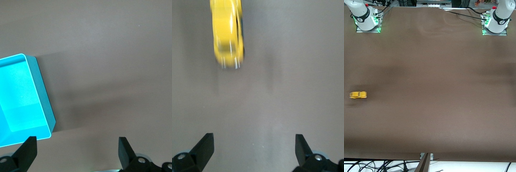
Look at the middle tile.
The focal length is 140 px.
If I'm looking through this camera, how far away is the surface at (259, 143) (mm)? It's roughly 255 millimeters from the lens.
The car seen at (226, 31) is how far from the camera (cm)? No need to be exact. The car seen at (226, 31) sits about 17 centimeters away.
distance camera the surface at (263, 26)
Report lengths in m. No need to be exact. 0.23 meters from the camera.
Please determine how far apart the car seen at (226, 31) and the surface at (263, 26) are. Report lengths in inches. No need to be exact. ~4 inches
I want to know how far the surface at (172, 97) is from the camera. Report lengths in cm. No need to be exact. That's 24 centimeters.
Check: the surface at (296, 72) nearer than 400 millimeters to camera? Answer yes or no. yes
